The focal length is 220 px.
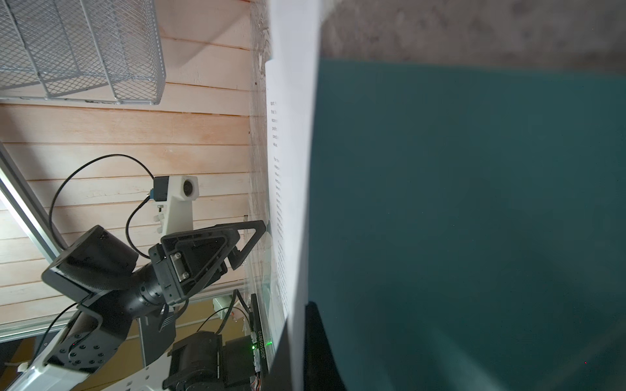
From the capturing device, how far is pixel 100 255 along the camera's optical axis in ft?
0.864

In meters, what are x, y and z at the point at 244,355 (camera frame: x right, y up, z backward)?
(-0.096, -0.272, -0.388)

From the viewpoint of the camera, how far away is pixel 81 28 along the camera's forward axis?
31.1cm

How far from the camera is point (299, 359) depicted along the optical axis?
6.8 centimetres

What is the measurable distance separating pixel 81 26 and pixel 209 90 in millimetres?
184

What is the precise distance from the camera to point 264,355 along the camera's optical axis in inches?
15.28

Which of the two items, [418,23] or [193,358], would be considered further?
[193,358]

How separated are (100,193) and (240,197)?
0.987 ft

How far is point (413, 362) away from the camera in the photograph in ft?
0.217

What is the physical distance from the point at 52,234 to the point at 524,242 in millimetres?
726

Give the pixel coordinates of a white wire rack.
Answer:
(85,50)

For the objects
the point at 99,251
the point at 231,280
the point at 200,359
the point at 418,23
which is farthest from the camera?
the point at 231,280

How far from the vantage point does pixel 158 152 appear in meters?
0.471

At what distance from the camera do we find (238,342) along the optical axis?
0.407 metres

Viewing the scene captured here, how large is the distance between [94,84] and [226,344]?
449 millimetres

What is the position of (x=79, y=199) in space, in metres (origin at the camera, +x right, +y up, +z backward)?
(-0.480, -0.016, -0.479)

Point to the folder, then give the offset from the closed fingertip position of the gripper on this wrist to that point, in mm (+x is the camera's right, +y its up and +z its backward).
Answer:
(474,203), offset (40, 48, 47)

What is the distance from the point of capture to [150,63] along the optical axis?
0.319m

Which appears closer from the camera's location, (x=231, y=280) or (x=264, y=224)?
(x=264, y=224)
